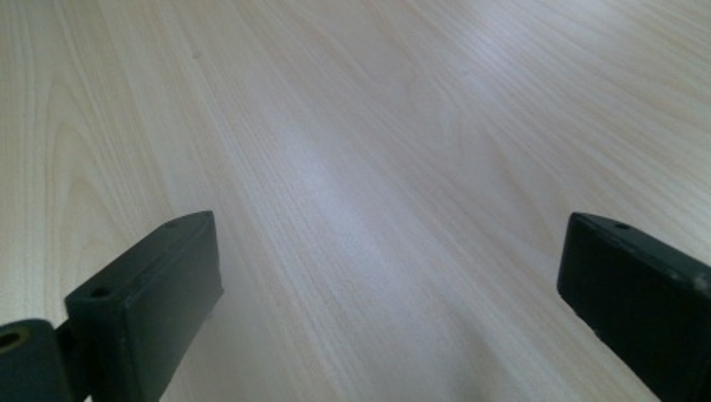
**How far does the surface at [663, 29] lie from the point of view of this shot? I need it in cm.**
Depth: 22.5 cm.

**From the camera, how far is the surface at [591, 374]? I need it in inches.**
The surface at [591, 374] sits about 5.0 in away.

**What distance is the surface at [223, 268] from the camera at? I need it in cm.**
Approximately 15.0 cm.

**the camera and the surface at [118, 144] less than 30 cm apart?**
yes

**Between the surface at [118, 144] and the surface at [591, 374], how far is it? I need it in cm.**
About 23.2 cm, straight-line.

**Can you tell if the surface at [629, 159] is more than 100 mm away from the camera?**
yes

